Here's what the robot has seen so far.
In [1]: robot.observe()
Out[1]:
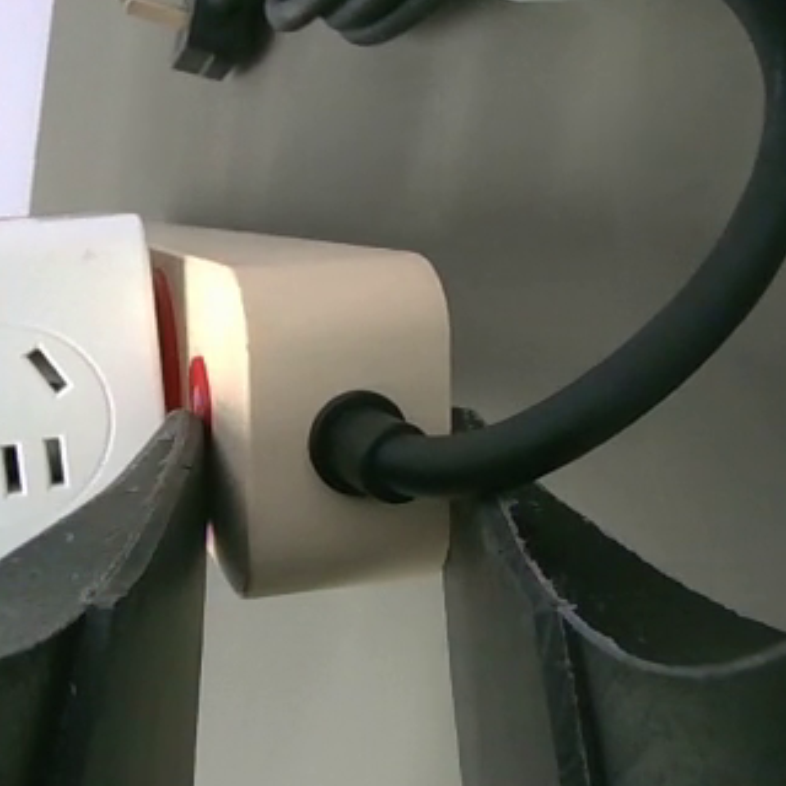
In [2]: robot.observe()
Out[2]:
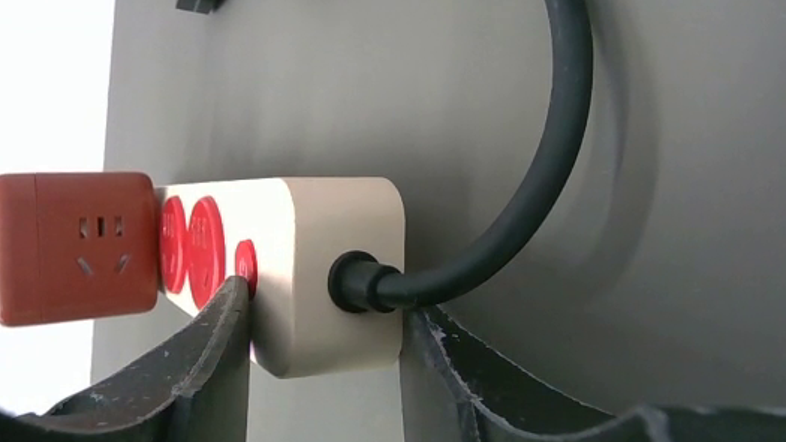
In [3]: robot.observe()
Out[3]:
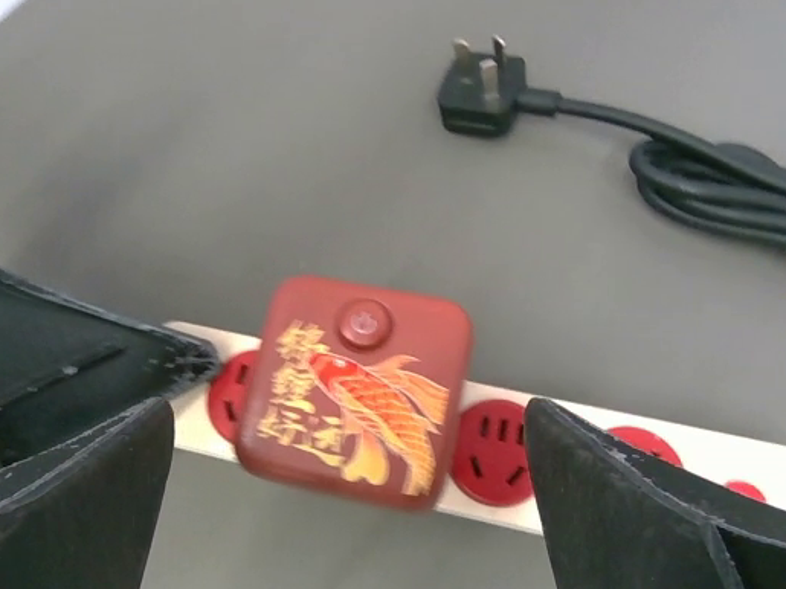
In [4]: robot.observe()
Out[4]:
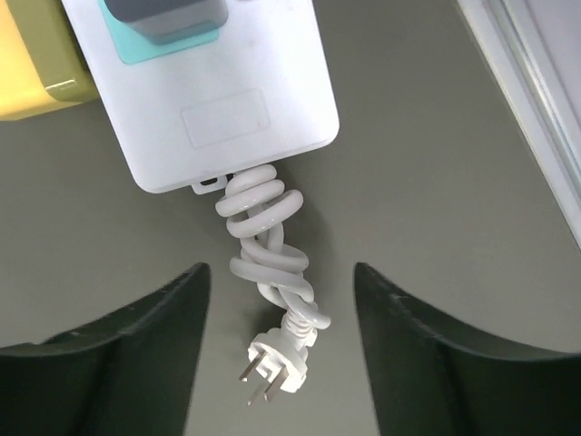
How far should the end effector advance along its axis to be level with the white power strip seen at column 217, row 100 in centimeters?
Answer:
Estimated 4.0 centimetres.
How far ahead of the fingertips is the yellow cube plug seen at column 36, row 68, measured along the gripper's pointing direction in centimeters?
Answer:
4.6 centimetres forward.
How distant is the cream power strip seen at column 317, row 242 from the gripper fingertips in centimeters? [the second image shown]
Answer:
The gap is 3.2 centimetres.
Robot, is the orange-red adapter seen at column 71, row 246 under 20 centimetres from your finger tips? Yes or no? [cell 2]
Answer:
Yes.
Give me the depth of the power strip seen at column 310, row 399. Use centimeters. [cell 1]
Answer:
It's about 12.2 centimetres away.
